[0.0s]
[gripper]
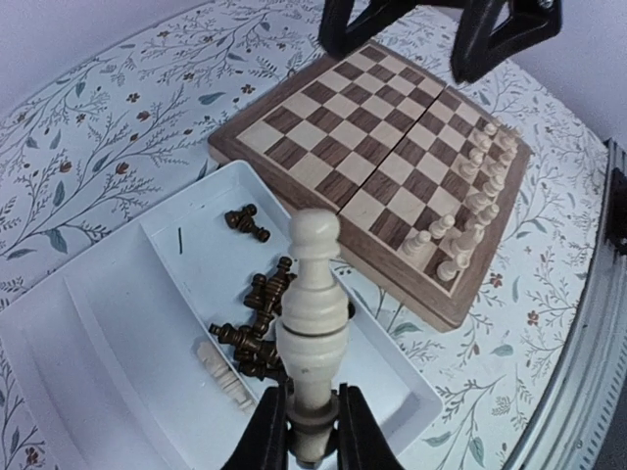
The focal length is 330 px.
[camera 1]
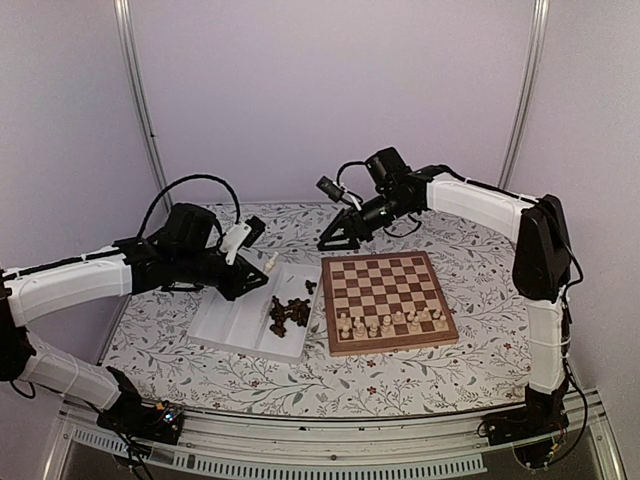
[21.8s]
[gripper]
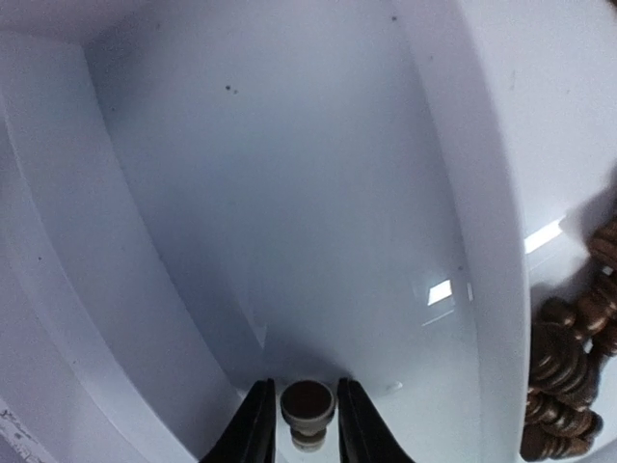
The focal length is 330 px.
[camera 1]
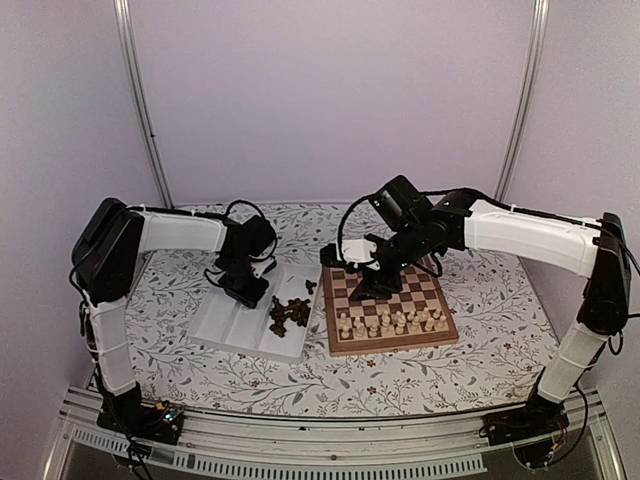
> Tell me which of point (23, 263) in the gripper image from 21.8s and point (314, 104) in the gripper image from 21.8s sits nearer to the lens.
point (314, 104) in the gripper image from 21.8s
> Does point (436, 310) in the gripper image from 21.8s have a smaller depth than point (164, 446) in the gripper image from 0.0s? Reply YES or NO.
YES
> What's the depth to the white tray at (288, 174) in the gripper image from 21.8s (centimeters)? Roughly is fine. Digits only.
7
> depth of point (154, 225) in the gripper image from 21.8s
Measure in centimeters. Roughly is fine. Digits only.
8
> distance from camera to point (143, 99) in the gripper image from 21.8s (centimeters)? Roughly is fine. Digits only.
7
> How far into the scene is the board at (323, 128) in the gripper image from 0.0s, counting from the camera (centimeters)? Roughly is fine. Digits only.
32
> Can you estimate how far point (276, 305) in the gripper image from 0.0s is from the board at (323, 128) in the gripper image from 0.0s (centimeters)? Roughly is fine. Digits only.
18
